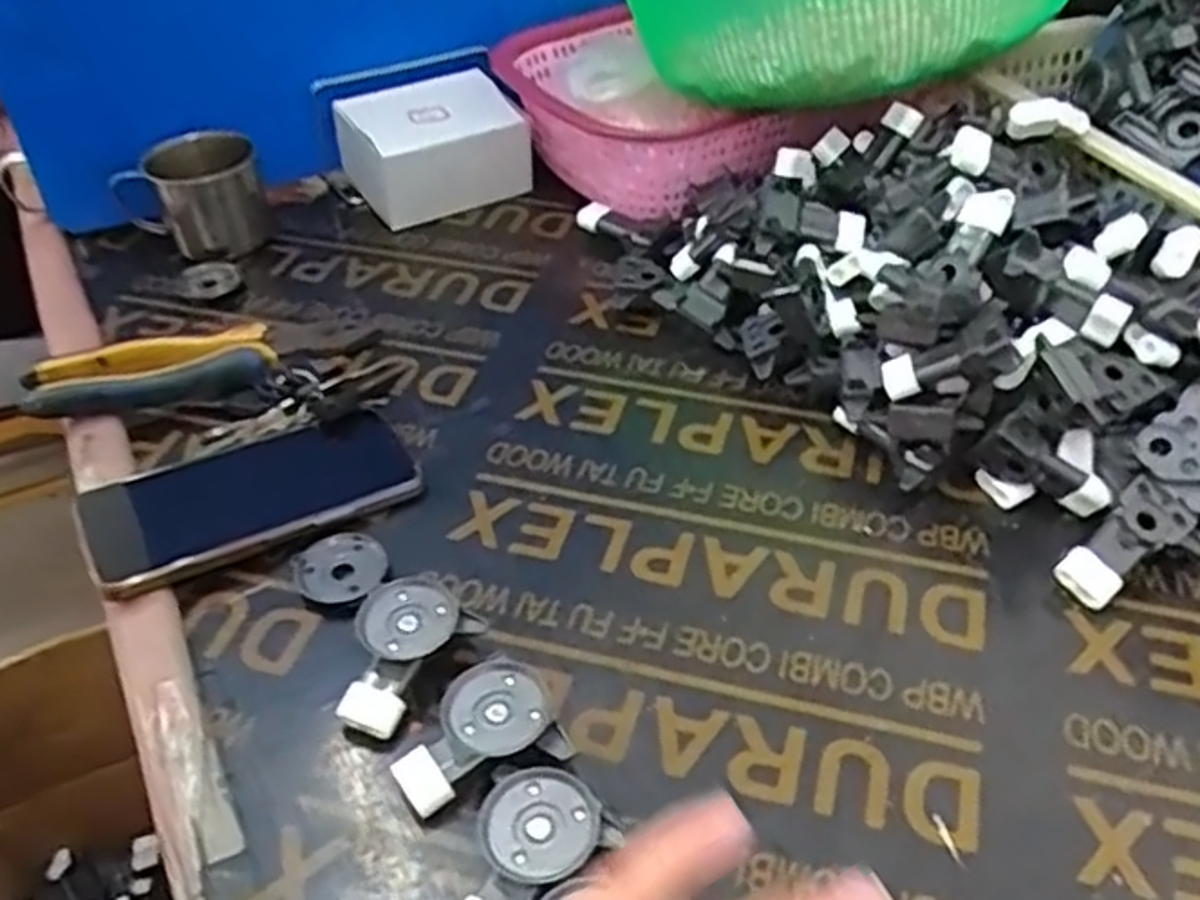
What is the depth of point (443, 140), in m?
0.73
